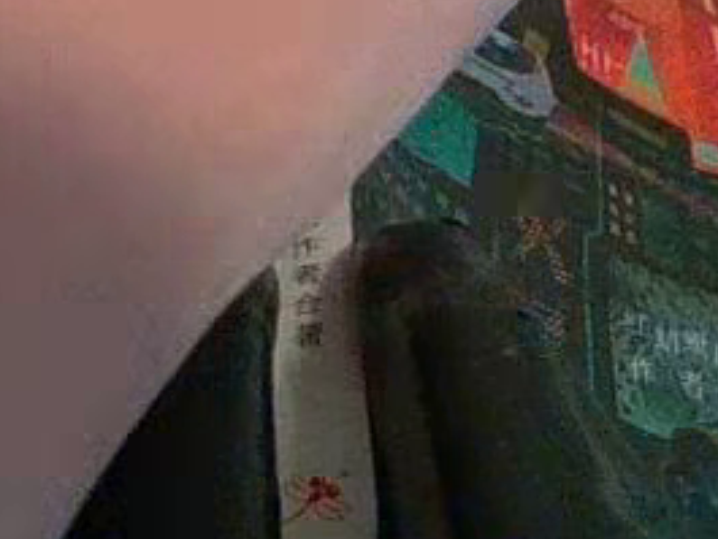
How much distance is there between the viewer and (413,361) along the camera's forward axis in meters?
0.079

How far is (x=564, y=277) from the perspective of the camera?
0.122m

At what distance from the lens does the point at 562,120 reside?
13.2 centimetres

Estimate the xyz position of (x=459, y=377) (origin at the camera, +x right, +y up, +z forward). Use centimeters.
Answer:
(0.7, -0.7, 7.6)

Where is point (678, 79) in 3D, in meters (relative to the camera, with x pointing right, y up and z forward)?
(0.041, 0.025, 0.145)

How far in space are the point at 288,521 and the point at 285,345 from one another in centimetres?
1.5

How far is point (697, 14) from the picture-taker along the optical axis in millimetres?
153

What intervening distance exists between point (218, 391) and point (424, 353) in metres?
0.015

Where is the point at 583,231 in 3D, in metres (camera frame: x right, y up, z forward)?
(0.025, 0.004, 0.126)

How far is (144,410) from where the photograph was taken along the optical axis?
73 mm

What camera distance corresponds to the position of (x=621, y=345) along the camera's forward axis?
4.77 inches

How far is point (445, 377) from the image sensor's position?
3.00 inches

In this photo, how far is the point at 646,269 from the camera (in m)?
0.127

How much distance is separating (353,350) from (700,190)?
6.5 centimetres

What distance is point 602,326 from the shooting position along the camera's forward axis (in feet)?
0.398
